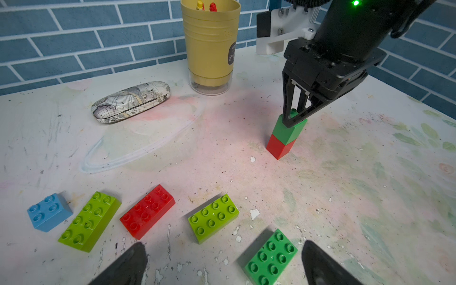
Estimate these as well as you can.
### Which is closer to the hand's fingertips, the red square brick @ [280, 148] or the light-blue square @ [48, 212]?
red square brick

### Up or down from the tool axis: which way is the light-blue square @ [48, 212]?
down

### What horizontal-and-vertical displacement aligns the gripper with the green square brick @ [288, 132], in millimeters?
103 right, 1 up

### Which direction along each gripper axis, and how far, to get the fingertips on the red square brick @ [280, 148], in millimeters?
100 right, 32 down, 190 forward

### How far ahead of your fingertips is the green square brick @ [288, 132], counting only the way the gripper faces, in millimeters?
174

